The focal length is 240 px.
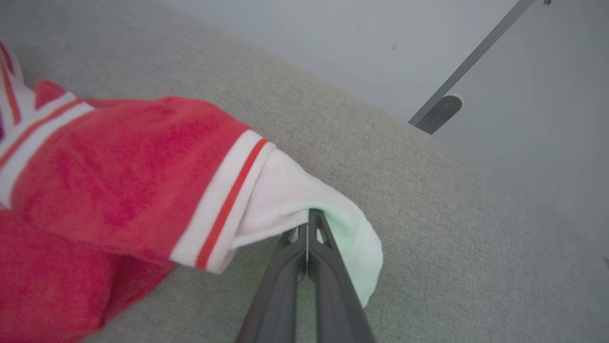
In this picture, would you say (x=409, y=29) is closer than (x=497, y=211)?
No

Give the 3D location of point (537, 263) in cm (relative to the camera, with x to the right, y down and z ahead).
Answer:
(22.8, 8.9, 21.8)

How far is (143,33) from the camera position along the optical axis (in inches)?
8.60

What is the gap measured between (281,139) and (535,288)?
0.267 metres

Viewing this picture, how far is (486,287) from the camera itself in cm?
18.9

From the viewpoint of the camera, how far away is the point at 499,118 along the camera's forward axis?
43.9 centimetres

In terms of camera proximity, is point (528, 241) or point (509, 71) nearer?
point (528, 241)

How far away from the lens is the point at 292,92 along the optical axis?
0.232 m

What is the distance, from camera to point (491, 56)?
35.9 centimetres

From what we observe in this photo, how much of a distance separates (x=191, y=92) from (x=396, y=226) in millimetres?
203

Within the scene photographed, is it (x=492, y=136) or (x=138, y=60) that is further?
(x=492, y=136)

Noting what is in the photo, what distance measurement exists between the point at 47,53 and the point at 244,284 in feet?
0.799

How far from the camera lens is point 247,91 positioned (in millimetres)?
216

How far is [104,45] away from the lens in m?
0.200

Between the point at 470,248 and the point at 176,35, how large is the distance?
0.337 m

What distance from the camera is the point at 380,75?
42.2cm

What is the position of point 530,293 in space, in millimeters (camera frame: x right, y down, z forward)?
(204, 109, 200)

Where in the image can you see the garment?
(119, 157)
